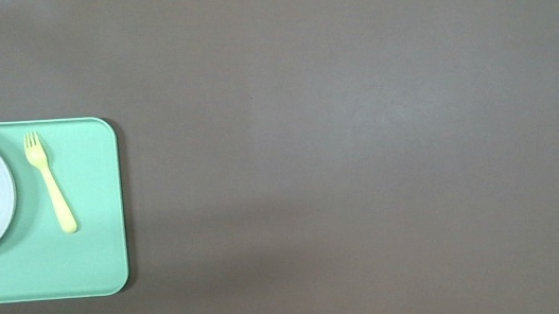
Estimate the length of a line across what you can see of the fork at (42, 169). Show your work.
Real size ~ 15.8 cm
Opposite edges: (26, 133), (70, 232)
Size in pixels = sqrt((70 - 26)**2 + (232 - 133)**2) = 108 px
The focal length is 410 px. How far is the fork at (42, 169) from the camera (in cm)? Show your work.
Depth = focal length * real size / size in pixels = 410 * 15.8 / 108 = 60.0 cm
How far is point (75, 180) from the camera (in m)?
0.60
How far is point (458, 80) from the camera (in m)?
0.62
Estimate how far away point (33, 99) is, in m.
0.60
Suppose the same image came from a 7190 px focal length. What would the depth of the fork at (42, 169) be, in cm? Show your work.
Depth = focal length * real size / size in pixels = 7190 * 15.8 / 108 = 1051.9 cm
